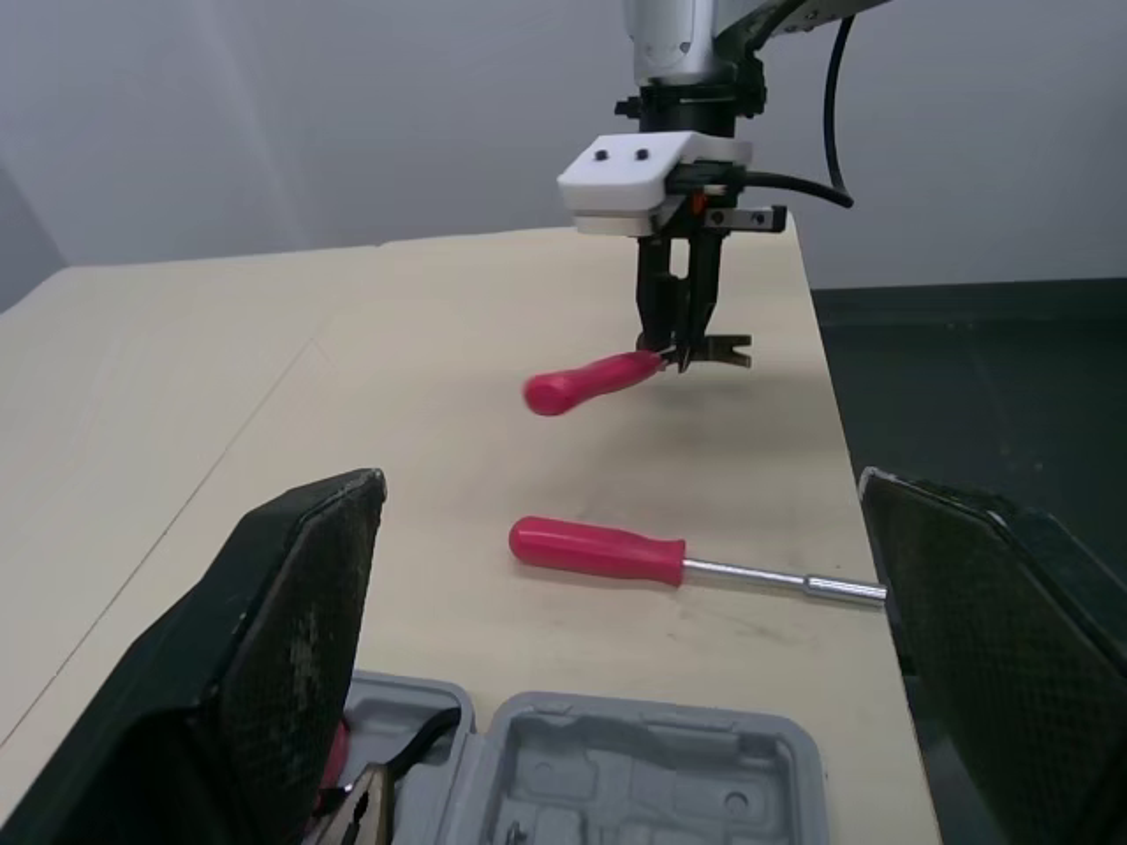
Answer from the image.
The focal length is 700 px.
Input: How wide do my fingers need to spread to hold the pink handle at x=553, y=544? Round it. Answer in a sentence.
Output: Measured across, the pink handle at x=553, y=544 comes to 2 centimeters.
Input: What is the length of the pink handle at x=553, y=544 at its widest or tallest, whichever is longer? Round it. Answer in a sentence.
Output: At full length, the pink handle at x=553, y=544 measures close to 8 centimeters.
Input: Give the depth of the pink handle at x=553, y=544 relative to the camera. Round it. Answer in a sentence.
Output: The distance between the camera and the pink handle at x=553, y=544 comes out to 33 centimeters.
